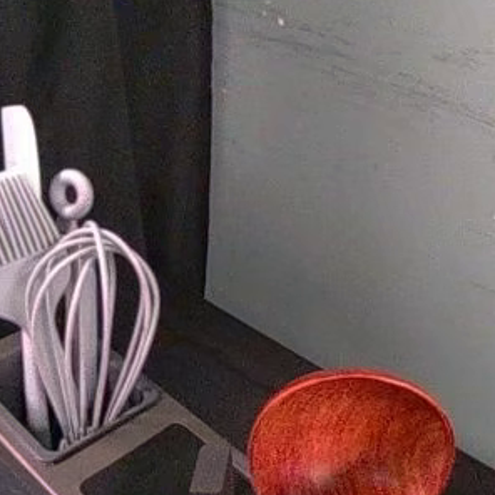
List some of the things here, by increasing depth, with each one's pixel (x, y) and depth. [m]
white kitchen utensil: [82, 261]; 0.238 m
white kitchen utensil: [19, 137]; 0.259 m
white kitchen utensil: [71, 196]; 0.276 m

